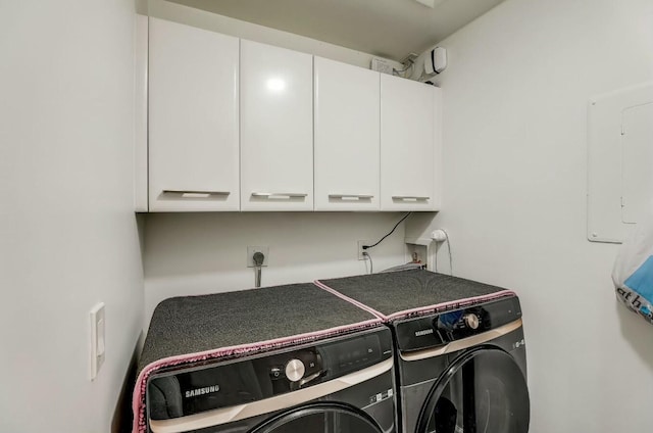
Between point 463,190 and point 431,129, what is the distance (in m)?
0.42

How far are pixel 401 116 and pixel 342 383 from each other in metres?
1.34

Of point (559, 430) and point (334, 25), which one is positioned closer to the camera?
point (559, 430)

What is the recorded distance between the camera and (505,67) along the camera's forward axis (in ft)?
4.48

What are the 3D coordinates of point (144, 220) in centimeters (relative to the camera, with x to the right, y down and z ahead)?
(-85, 2, 130)

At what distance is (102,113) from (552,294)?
1.69 m

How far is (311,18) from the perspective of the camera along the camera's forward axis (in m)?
1.48

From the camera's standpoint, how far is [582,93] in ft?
3.59

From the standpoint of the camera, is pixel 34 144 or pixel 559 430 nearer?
pixel 34 144

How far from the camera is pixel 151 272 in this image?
1.32 metres

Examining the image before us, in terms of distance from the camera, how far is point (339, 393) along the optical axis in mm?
791

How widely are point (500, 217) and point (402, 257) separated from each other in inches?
28.9

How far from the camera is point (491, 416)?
3.53 ft

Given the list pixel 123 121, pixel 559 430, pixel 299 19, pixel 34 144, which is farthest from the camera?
pixel 299 19

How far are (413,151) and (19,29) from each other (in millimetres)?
1554

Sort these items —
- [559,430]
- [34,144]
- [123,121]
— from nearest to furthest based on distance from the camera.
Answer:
[34,144] → [123,121] → [559,430]

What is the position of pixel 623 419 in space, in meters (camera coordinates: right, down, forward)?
(1.04, 0.71, 0.97)

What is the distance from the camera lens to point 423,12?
1.44 meters

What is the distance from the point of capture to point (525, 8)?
1.27 m

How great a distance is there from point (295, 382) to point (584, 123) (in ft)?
4.59

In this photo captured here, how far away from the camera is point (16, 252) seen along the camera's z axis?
347 millimetres

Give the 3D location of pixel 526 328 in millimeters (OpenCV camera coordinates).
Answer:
(920, 513, 1279)

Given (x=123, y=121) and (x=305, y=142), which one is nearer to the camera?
(x=123, y=121)
